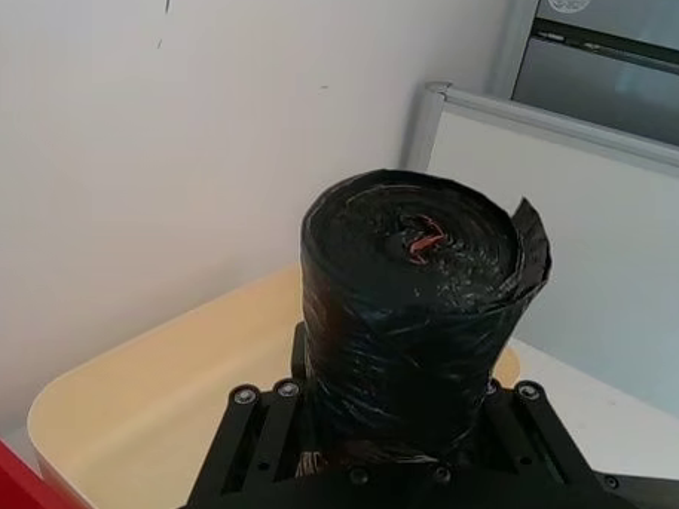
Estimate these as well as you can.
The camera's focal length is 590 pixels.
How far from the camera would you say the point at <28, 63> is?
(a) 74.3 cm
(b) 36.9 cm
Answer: (b) 36.9 cm
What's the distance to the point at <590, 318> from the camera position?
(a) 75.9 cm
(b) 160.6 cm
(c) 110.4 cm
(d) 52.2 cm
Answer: (a) 75.9 cm
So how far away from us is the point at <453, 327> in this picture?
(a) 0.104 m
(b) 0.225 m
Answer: (a) 0.104 m
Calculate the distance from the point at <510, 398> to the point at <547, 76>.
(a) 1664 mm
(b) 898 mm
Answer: (b) 898 mm
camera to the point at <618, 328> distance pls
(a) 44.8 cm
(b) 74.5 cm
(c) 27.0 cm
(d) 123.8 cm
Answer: (b) 74.5 cm
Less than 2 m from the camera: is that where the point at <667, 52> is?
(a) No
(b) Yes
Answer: (b) Yes
